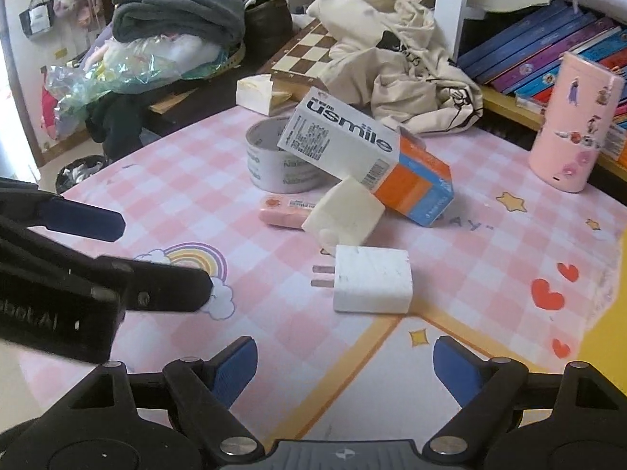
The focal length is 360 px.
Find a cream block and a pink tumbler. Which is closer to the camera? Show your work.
Cream block: at (344, 217), depth ~ 25.1 cm
Pink tumbler: at (577, 122), depth ~ 31.3 cm
Compare the depths: 25.1 < 31.3
Closer: cream block
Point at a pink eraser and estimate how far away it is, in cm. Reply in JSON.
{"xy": [282, 216], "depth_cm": 27.7}
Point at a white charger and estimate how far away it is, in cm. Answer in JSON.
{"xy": [373, 279], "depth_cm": 22.4}
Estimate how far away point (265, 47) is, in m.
0.491
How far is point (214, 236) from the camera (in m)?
0.279
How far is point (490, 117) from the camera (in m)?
0.480
